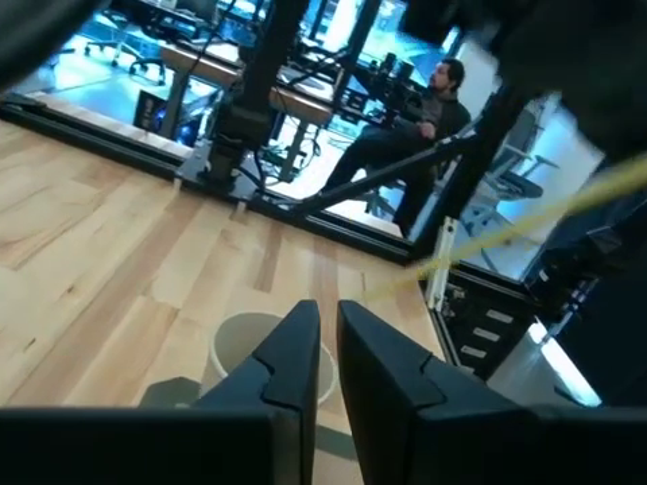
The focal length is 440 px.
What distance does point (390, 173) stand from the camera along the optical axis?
0.703m

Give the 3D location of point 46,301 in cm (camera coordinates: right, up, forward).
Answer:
(-25.9, -5.5, 38.6)

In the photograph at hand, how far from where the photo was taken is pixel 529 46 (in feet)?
0.586

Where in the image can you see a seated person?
(437, 100)

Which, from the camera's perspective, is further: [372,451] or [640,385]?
[640,385]

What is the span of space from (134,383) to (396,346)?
0.334 m

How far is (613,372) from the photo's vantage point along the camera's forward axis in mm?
2499

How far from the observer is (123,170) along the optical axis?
677mm

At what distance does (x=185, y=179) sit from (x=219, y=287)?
0.262 metres

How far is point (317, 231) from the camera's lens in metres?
0.745

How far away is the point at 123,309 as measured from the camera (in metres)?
0.418

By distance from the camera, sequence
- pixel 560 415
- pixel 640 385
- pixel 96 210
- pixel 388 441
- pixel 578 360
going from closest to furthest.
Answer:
pixel 560 415, pixel 388 441, pixel 96 210, pixel 640 385, pixel 578 360

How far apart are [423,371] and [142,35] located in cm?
480.2

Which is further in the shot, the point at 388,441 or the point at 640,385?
the point at 640,385

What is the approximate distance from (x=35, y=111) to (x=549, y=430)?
0.889 metres

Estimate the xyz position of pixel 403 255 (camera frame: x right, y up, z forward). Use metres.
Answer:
(0.137, -0.022, 0.770)

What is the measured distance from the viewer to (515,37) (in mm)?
181

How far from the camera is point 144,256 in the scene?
50.4 centimetres
